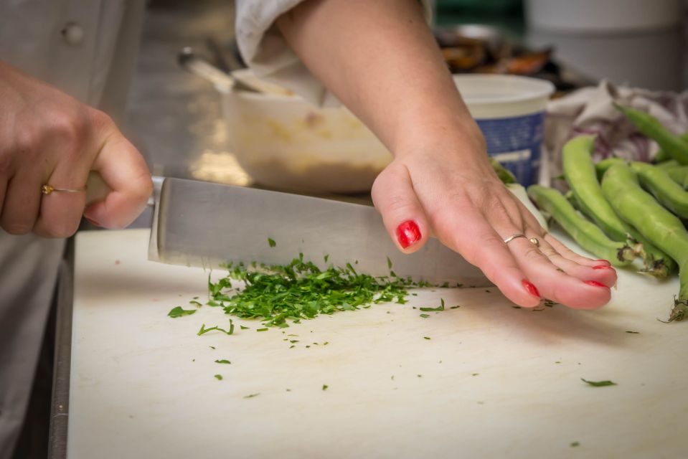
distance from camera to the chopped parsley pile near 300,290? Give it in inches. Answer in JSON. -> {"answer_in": 25.7}
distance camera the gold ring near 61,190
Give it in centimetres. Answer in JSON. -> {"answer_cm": 60.3}
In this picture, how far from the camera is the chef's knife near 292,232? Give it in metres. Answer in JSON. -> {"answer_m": 0.664}
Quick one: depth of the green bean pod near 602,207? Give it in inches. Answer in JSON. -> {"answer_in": 28.8}
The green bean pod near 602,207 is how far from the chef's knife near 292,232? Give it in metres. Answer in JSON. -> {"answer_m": 0.212}
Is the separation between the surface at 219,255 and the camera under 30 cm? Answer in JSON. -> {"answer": false}
